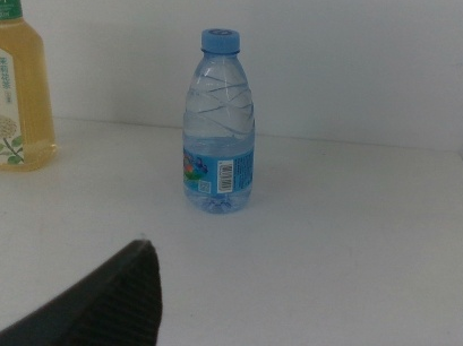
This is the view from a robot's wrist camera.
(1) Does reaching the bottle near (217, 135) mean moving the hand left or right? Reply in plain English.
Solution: In this image, the bottle near (217, 135) sits on the gripper's left.
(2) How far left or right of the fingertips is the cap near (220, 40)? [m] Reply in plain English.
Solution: The left-right offset of the cap near (220, 40) with respect to the end effector is 0.065 m to the left.
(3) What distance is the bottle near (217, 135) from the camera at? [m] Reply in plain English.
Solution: Relative to the camera, the bottle near (217, 135) sits at a depth of 0.447 m.
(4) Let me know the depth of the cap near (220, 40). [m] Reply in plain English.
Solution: In this image, the depth of the cap near (220, 40) is roughly 0.423 m.
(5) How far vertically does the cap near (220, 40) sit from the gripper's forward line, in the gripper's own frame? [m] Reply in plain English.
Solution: Looking through the wrist camera, the vertical separation between the gripper's forward line and the cap near (220, 40) is 0.003 m up.
